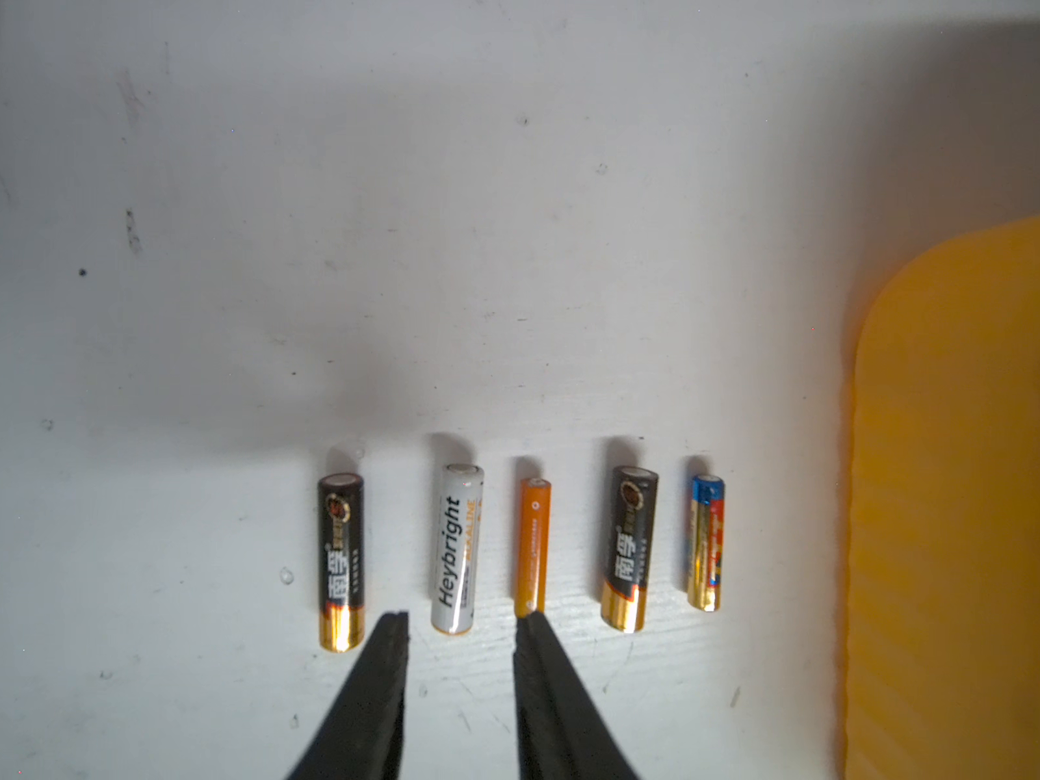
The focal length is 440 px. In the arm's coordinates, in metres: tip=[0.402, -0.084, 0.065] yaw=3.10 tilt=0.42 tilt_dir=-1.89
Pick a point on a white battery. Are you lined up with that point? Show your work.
White battery: at (456, 548)
Going straight down, the gripper lands at: (451, 550)
Error right in the picture ≈ 0.001 m
Error up in the picture ≈ 0.000 m
Picture right, in the arm's axes = (cos(yaw), sin(yaw)) = (cos(3.10), sin(3.10)) = (-0.999, 0.042)
Picture up, in the arm's axes = (-sin(yaw), cos(yaw)) = (-0.042, -0.999)
Move = error right × picture right + error up × picture up = 0.001 × (-0.999, 0.042) + 0.000 × (-0.042, -0.999) = (-0.001, 0.000) m
Goal = tip + move = (0.402, -0.084) + (-0.001, 0.000) = (0.401, -0.084) m
Length of the move = √((-0.001)² + 0.000²) = 0.001 m
Lined up (within 0.02 m)? 0.001 < 0.02, so yes
